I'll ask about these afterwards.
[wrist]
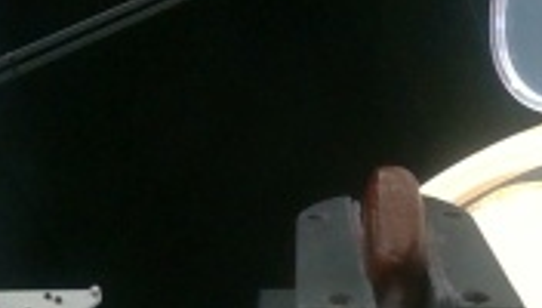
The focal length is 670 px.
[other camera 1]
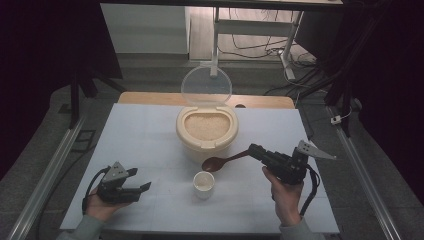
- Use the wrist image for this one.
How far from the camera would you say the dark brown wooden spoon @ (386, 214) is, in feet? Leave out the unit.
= 0.3
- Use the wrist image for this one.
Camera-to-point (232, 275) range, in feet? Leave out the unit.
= 4.4
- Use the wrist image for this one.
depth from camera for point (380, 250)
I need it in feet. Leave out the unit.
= 0.3
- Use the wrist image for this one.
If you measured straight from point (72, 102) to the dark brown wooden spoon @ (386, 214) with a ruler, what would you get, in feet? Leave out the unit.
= 3.9
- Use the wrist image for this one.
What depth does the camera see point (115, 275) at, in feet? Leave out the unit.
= 4.1
